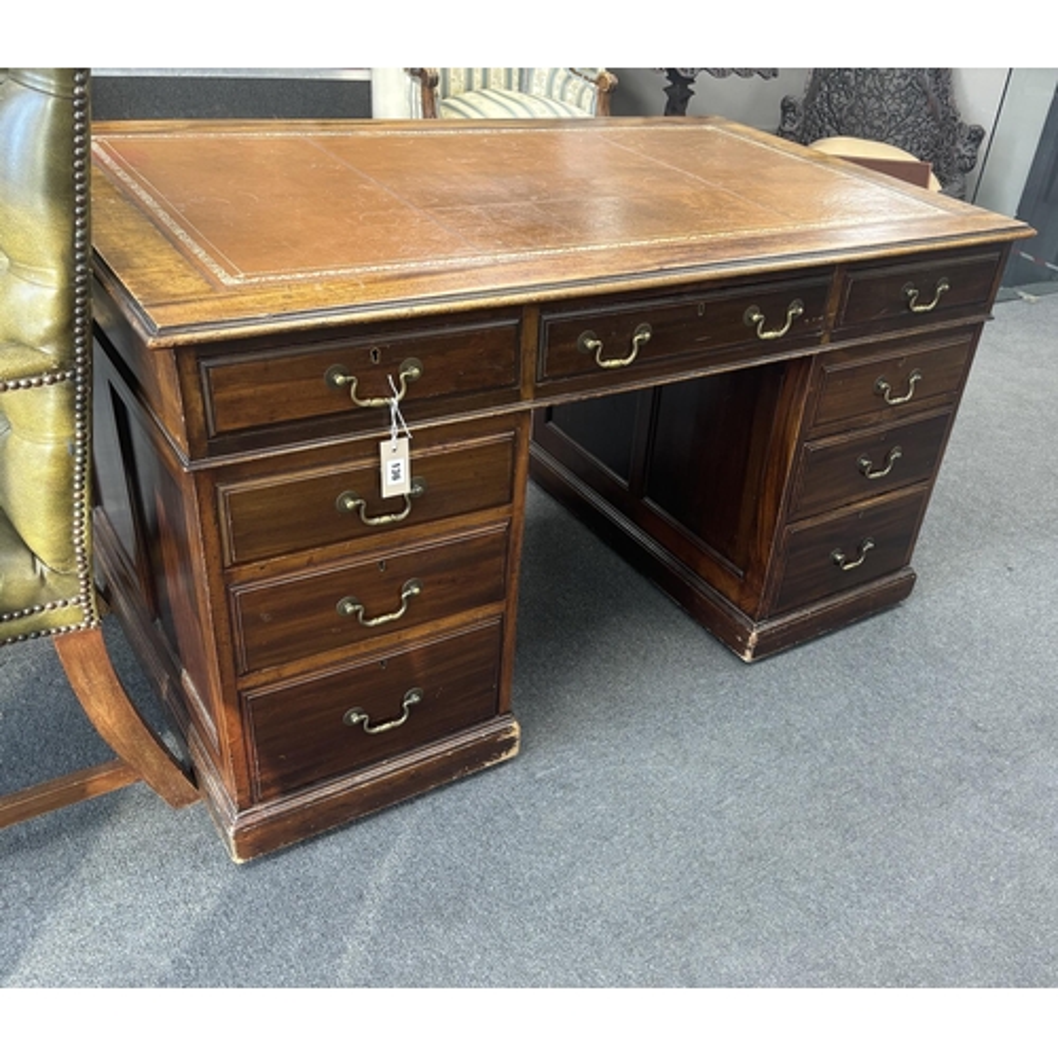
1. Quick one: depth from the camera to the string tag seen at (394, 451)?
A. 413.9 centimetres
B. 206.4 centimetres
B.
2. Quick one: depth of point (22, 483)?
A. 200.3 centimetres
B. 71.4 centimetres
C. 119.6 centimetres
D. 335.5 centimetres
A.
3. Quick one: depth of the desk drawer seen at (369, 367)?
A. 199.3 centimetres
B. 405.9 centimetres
A.
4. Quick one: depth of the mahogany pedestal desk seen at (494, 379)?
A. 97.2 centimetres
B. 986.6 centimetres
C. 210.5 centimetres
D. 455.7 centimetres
C.
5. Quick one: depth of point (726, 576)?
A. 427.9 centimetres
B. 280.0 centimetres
B.
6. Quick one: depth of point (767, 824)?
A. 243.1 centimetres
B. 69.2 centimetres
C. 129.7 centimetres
A.
